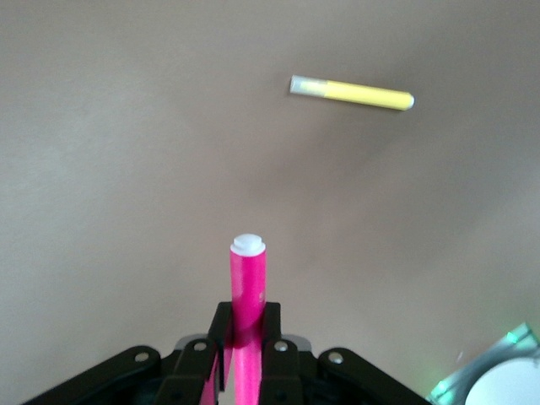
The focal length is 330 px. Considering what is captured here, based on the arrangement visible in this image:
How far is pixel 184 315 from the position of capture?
0.396 m

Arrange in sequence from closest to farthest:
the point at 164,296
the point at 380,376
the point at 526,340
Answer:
the point at 380,376 < the point at 164,296 < the point at 526,340

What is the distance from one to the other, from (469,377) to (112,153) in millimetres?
600

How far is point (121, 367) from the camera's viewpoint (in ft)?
0.344

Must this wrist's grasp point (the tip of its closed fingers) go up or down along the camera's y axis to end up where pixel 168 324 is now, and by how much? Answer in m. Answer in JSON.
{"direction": "down", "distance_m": 0.087}

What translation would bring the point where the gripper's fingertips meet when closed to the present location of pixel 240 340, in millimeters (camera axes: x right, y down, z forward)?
(-3, 2, -18)

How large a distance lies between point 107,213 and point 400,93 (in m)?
0.333

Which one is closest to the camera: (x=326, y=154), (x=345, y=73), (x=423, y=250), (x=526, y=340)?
(x=345, y=73)

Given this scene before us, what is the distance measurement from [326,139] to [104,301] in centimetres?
31.2

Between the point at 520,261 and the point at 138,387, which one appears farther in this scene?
the point at 520,261

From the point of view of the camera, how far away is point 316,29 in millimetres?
317

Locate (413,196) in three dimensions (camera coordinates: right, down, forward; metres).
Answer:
(0.170, -0.009, 0.392)

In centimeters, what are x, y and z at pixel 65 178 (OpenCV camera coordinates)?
(-20.7, -2.5, 32.5)

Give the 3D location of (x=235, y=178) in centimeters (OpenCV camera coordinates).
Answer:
(-3.9, -2.7, 35.2)

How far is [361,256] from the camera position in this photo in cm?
40.8

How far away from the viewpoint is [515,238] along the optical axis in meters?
0.437

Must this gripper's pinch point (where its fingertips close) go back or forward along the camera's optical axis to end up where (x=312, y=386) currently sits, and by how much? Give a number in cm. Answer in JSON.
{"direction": "back", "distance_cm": 5.7}

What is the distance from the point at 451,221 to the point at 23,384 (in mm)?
564

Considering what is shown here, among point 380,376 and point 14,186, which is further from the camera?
point 14,186

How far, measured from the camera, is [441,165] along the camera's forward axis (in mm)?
385

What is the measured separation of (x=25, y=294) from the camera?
356 mm

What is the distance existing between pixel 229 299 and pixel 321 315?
0.124m

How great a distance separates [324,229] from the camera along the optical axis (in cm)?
38.8

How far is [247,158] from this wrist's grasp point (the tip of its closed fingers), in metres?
0.213

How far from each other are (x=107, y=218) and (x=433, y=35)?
0.392 meters

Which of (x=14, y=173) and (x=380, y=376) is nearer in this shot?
(x=380, y=376)

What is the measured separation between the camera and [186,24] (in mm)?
299
